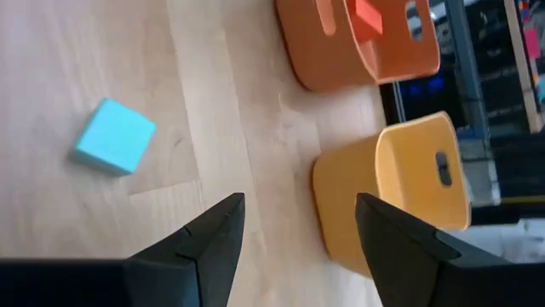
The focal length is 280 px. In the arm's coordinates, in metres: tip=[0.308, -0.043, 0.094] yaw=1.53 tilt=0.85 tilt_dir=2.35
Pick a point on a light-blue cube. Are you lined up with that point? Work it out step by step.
Light-blue cube: pixel (112, 143)
Going straight down, the gripper lands at: (194, 209)
Offset right in the picture ≈ -0.058 m
Offset up in the picture ≈ 0.031 m
Picture right, in the arm's axes = (cos(yaw), sin(yaw)) = (cos(1.53), sin(1.53)) = (0.041, 0.999)
Picture up, in the arm's axes = (-sin(yaw), cos(yaw)) = (-0.999, 0.041)
Move = offset right × picture right + offset up × picture up = -0.058 × (0.041, 0.999) + 0.031 × (-0.999, 0.041) = (-0.033, -0.057) m
Goal = tip + move = (0.308, -0.043) + (-0.033, -0.057) = (0.275, -0.100) m
Length of the move = √((-0.033)² + (-0.057)²) = 0.066 m
Lined up (within 0.02 m)? 0.066 ≥ 0.02, so no
